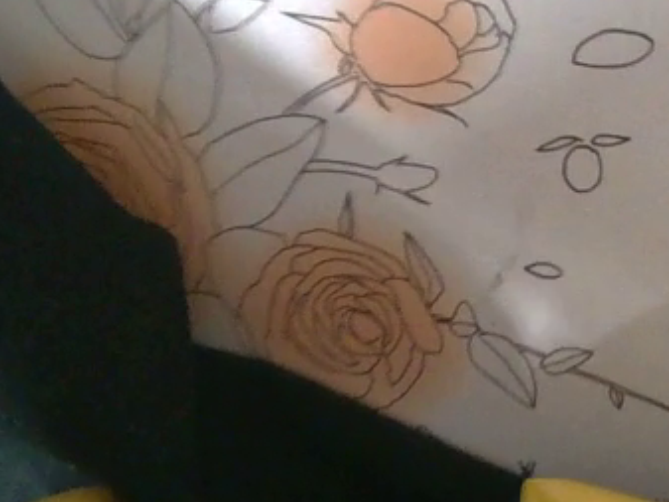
- lens-to-point at (32, 258) distance: 10 centimeters.
- the point at (181, 322) range from camera: 11 centimeters.
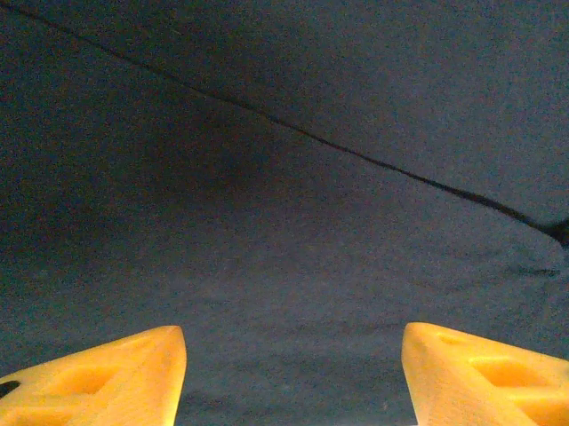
- lens-to-point at (119, 241) distance: 13 centimeters.
- the point at (60, 183) range from camera: 12 centimeters.
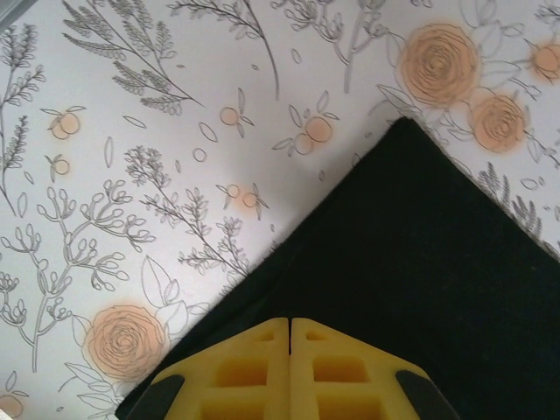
- lens-to-point at (309, 187) distance: 16 centimeters.
- the point at (292, 373) range from camera: 6 centimeters.
